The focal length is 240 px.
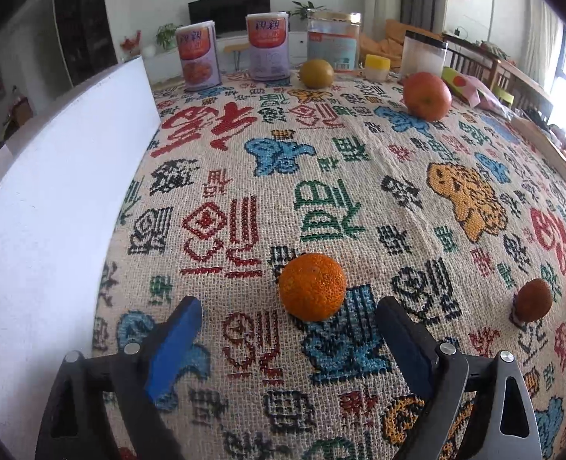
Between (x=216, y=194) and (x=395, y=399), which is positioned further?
(x=216, y=194)

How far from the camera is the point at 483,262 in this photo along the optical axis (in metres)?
0.124

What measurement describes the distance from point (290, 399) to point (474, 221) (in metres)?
0.184

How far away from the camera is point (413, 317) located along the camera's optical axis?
109 millimetres

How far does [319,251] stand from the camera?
0.451 ft

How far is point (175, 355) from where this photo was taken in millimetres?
77

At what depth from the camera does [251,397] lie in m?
0.089

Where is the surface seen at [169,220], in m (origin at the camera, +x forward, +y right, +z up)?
(0.157, -0.082, 0.007)

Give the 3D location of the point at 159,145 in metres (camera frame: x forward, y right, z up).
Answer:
(0.225, -0.137, 0.093)

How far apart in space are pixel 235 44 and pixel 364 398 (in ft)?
9.218

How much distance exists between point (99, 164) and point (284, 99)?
0.236 meters

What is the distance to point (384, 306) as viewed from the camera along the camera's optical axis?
0.097 m

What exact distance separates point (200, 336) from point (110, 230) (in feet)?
0.373

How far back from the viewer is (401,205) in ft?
0.513

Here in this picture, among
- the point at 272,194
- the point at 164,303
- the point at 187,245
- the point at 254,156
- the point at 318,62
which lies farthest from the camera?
the point at 318,62

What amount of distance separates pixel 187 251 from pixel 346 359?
111 mm

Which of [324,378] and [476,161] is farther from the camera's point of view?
[476,161]

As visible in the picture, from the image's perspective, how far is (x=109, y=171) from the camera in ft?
0.497

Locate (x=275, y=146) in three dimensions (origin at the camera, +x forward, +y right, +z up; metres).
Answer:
(0.206, -0.007, 0.076)

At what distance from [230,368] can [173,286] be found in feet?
0.193

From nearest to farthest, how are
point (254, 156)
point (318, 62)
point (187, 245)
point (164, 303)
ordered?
1. point (164, 303)
2. point (187, 245)
3. point (254, 156)
4. point (318, 62)

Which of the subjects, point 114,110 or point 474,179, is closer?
point 114,110

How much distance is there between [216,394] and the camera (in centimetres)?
9.0
